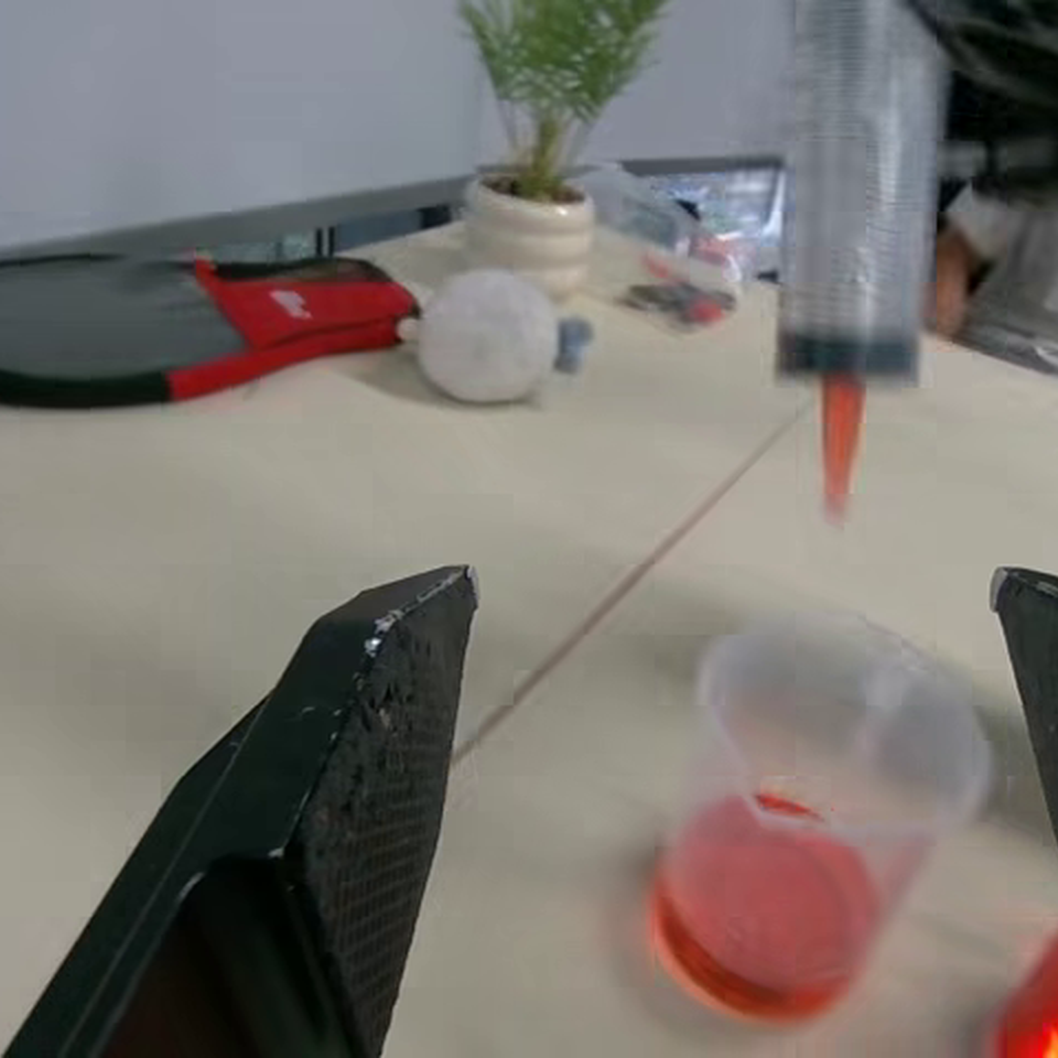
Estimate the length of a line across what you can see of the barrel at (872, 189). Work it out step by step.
Actual size ≈ 3.4 cm
Edges: (790, 185), (935, 193)
Size in the image = sqrt((935 - 790)^2 + (193 - 185)^2) = 145 px
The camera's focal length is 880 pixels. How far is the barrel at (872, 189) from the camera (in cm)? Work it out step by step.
Distance = focal length * actual size / size in the image = 880 * 3.4 / 145 = 20.6 cm
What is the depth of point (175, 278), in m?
0.519
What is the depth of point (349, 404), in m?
0.468
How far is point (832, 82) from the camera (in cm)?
19.0
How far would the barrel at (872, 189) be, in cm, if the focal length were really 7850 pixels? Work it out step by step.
Distance = focal length * actual size / size in the image = 7850 * 3.4 / 145 = 184.1 cm
